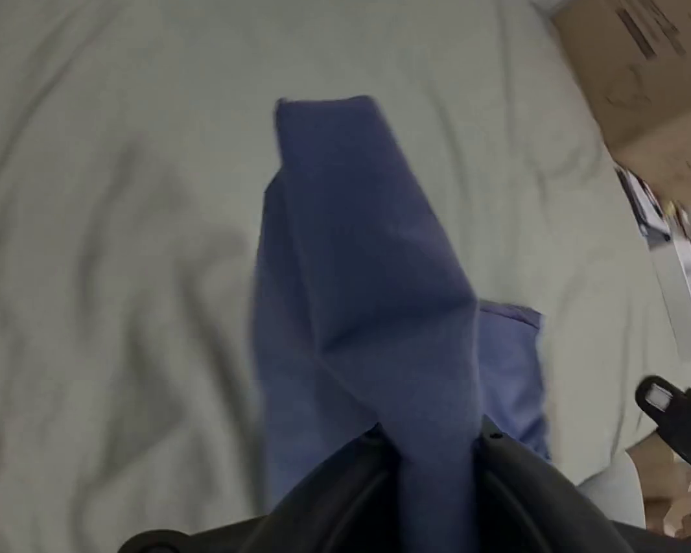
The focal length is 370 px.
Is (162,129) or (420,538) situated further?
(162,129)

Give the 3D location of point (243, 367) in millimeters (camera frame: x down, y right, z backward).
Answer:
(57, -67, -230)

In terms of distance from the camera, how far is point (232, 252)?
24.9cm

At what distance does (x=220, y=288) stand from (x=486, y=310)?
0.766 feet

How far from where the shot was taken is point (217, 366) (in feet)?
0.732

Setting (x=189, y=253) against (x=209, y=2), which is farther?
(x=209, y=2)

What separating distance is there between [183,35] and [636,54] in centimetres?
95.9

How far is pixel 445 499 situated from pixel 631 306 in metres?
0.614

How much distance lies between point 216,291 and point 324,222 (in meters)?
0.159

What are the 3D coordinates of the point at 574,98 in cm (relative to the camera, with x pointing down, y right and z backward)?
(-41.6, 50.6, -66.1)

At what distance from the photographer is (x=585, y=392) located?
369 millimetres

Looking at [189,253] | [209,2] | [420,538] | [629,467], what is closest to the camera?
[420,538]

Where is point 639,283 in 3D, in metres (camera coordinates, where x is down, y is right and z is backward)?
(0.021, 0.543, -0.536)

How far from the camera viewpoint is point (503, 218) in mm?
386

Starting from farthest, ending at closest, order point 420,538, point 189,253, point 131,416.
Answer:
point 189,253 > point 131,416 > point 420,538

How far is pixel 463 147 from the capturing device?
39.3cm

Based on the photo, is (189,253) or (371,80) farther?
(371,80)

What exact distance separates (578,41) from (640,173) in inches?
16.97

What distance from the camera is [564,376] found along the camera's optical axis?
0.361 metres

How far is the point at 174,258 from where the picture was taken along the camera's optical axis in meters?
0.230

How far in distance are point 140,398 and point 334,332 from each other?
6.56 inches

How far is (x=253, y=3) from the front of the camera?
0.318m

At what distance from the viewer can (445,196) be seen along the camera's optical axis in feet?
1.160
